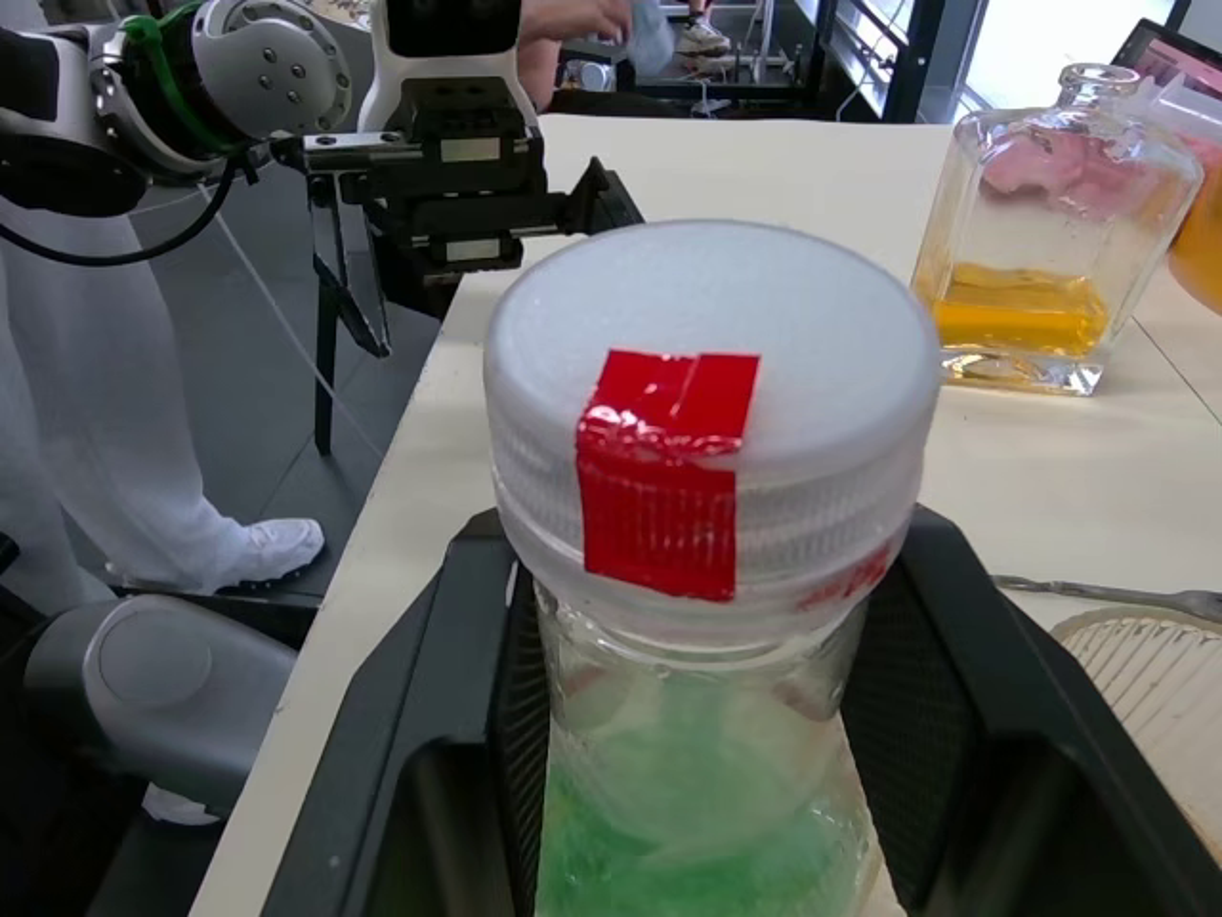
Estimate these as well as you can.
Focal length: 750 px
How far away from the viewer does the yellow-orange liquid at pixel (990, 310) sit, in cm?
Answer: 35.3 centimetres.
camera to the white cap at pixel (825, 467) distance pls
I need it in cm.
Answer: 5.4 centimetres.
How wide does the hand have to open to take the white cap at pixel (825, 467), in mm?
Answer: 35 millimetres.
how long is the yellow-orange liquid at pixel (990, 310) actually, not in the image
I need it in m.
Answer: 0.077 metres.
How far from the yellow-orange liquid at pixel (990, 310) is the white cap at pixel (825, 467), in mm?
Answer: 348 millimetres.
